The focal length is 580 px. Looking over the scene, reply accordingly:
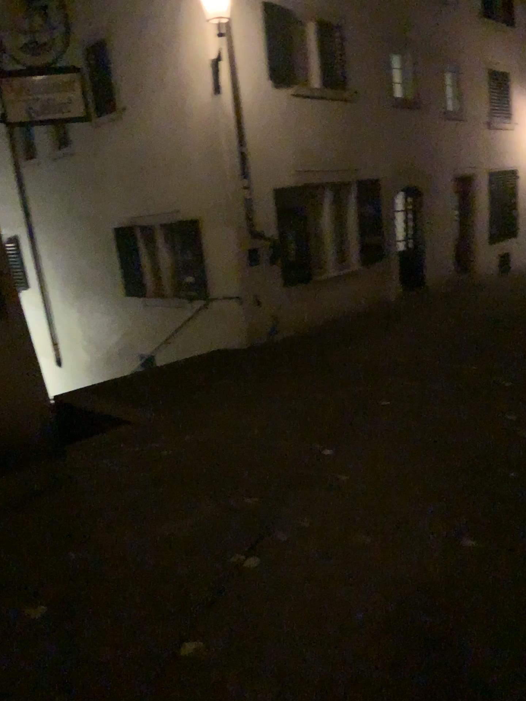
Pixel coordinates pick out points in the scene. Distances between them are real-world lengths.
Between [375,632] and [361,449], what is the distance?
2437 millimetres

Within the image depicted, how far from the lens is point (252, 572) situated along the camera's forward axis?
3092 millimetres

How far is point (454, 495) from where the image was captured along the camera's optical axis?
3.77 m

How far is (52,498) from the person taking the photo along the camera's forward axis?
422 cm

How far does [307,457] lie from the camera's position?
189 inches

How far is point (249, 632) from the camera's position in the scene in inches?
101

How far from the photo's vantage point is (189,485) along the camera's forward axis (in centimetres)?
439

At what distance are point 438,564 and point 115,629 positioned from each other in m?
1.61

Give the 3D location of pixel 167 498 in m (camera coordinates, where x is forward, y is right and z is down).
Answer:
(4.15, -0.68, 1.11)

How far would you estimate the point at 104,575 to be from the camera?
3.11 meters

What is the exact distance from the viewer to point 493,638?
2.34 m

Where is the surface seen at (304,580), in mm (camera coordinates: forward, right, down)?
(2959, 216, 1211)

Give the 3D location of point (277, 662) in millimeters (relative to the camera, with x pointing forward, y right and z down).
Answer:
(2357, 61, 1298)

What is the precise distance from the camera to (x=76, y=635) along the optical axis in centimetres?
261

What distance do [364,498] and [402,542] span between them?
671 millimetres

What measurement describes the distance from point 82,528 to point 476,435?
3119mm
